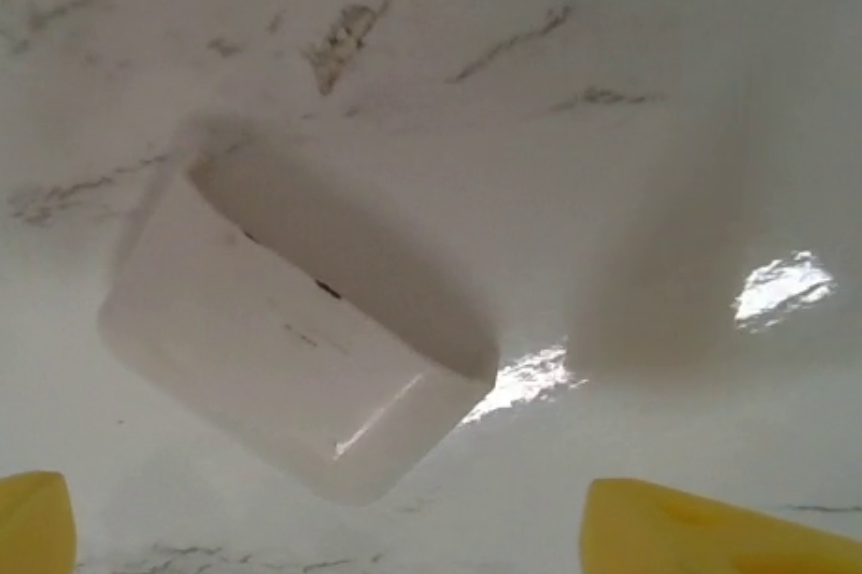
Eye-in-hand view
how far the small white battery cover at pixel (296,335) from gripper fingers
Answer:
Approximately 31 mm.
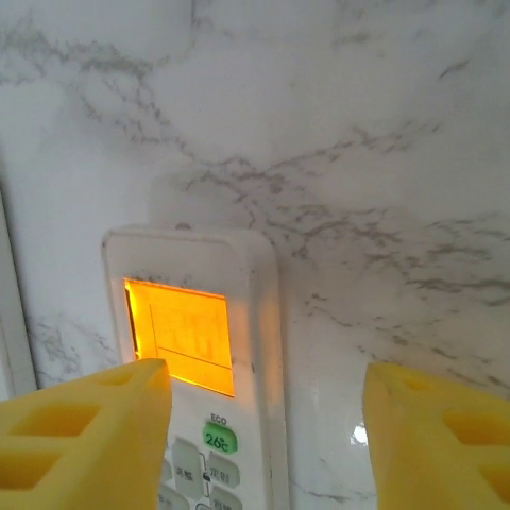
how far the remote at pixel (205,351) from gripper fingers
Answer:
Approximately 19 mm.
